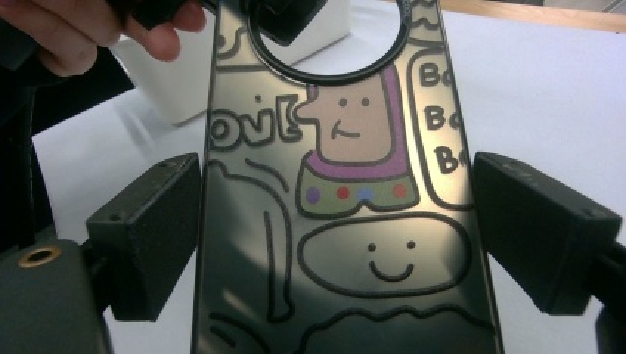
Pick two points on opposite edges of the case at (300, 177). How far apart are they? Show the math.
True size ≈ 7.1 cm
Edge pixels: (205, 177), (470, 177)
Size in the image = 470 - 205 = 265 px
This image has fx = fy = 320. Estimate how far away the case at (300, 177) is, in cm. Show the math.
Depth = focal length · true size / size in the image = 320 · 7.1 / 265 = 8.6 cm
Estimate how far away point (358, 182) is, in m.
0.09
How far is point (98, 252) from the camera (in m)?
0.06
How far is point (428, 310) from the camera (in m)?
0.07
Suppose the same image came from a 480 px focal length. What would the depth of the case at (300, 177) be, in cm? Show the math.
Depth = focal length · true size / size in the image = 480 · 7.1 / 265 = 12.9 cm
